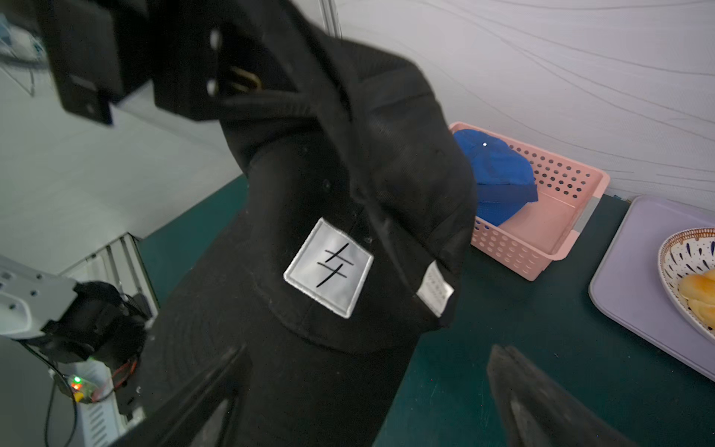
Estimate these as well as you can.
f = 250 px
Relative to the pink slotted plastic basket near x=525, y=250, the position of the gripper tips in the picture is lower.
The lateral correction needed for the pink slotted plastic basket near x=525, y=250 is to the right.
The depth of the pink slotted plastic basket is 382 millimetres.
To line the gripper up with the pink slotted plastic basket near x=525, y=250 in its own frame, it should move 238 millimetres right and 125 millimetres down.
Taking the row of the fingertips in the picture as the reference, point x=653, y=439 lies below it.
